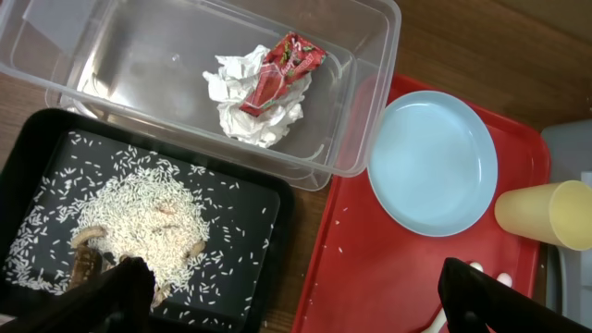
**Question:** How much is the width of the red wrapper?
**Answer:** 39mm

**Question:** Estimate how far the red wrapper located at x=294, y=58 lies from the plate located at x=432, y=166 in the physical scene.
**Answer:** 225mm

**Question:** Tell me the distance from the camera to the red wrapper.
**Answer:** 351mm

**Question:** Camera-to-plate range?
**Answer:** 394mm

